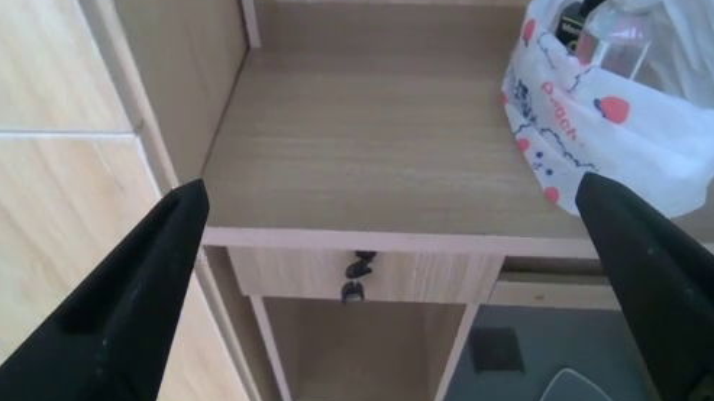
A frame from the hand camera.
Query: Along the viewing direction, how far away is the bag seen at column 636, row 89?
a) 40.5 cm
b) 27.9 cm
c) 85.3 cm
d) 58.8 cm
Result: a) 40.5 cm
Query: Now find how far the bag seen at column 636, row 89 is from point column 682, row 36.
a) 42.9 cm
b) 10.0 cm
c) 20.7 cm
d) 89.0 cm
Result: c) 20.7 cm
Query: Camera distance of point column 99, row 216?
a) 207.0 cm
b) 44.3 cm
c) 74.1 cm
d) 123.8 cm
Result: b) 44.3 cm
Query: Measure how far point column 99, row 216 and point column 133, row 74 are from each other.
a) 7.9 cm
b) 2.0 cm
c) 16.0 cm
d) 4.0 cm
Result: c) 16.0 cm
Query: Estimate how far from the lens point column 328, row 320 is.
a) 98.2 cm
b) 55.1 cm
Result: a) 98.2 cm
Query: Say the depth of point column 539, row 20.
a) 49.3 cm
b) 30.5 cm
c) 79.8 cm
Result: a) 49.3 cm
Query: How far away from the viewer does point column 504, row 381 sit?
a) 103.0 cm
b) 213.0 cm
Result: a) 103.0 cm
